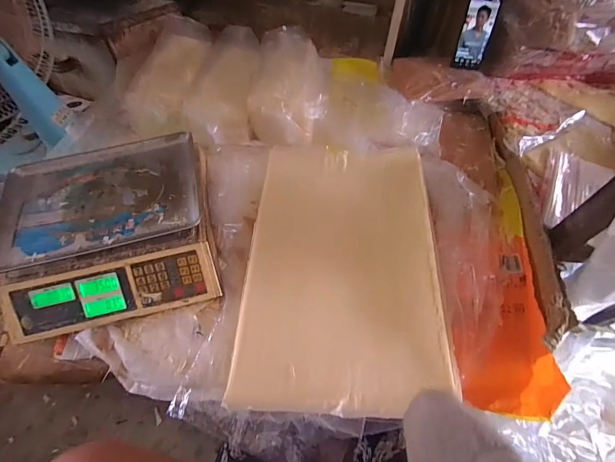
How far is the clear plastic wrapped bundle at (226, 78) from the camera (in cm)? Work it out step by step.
Edges: (229, 25), (214, 145)
True span ≈ 28.0 cm
Apparent span = √((229 - 214)² + (145 - 25)²) = 121 px
Focal length ≈ 310 px
Distance from the camera = focal length · true span / apparent span = 310 · 28.0 / 121 = 71.7 cm
